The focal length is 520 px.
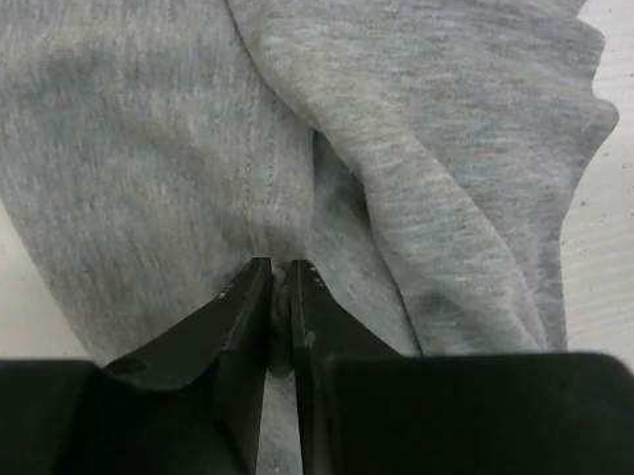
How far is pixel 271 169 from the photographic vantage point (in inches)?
5.61

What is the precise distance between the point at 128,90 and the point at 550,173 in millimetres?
122

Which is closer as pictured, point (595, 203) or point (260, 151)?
point (260, 151)

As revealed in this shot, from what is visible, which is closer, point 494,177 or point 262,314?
point 262,314

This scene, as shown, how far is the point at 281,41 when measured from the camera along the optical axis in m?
0.133

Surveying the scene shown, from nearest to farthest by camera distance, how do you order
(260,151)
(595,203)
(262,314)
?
(262,314)
(260,151)
(595,203)

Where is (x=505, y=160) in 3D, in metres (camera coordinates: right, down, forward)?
(0.053, -0.022, 0.147)

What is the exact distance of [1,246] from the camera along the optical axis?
0.155 meters

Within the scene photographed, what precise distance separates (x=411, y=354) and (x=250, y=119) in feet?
0.281

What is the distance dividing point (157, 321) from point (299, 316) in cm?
6.6

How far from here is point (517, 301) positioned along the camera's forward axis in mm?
142

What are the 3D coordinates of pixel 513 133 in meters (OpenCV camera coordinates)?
(0.056, -0.030, 0.147)

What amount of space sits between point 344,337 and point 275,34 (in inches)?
3.34

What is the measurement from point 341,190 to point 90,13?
0.287ft

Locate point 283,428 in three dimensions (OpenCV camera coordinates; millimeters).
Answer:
(-11, 59, 161)

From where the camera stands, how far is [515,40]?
5.87 inches

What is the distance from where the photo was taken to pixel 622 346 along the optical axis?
180 mm

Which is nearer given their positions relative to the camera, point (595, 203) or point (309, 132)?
point (309, 132)

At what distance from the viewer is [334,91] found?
0.434ft

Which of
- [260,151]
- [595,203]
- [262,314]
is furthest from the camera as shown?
[595,203]

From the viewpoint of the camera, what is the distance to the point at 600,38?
0.154 m

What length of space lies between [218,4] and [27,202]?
0.078 m

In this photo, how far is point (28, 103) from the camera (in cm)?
13.7
